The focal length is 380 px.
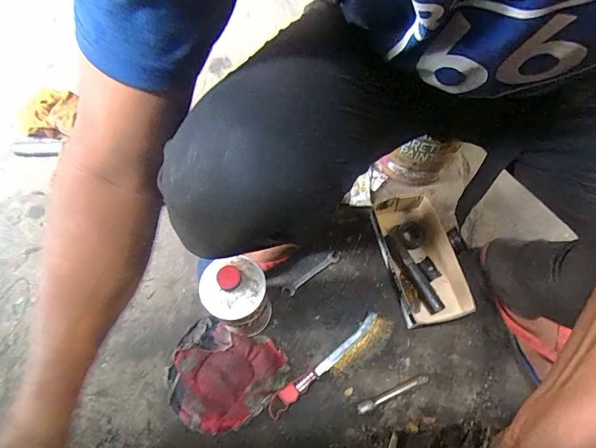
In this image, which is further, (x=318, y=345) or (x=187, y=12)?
(x=318, y=345)

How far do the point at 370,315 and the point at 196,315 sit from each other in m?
0.301

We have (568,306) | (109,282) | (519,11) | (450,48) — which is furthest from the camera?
(568,306)

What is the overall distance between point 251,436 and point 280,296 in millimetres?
223

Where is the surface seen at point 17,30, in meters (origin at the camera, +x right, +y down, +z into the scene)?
(-0.563, -0.386, 0.757)

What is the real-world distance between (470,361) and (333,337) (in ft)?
0.755

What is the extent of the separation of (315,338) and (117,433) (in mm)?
342

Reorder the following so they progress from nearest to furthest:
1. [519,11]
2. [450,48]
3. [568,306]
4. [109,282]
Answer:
1. [519,11]
2. [450,48]
3. [109,282]
4. [568,306]

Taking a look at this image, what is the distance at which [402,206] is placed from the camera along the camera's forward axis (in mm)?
723

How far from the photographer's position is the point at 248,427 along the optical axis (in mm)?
573

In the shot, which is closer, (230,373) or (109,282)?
(109,282)

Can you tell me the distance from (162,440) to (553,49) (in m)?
0.672

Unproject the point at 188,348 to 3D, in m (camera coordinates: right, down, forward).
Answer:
(-0.182, 0.206, 0.616)

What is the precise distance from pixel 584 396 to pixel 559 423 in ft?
0.064

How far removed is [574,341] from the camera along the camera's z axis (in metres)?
0.231

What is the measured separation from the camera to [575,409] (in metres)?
0.193

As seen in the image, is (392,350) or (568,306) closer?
(568,306)

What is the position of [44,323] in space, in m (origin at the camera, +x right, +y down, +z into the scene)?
(-0.207, 0.081, 0.304)

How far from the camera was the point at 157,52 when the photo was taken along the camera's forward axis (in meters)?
0.239

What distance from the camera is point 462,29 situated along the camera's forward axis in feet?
0.833

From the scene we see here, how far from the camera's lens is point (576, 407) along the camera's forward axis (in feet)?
0.635

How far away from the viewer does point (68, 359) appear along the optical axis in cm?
31.1

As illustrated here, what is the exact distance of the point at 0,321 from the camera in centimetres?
64.0
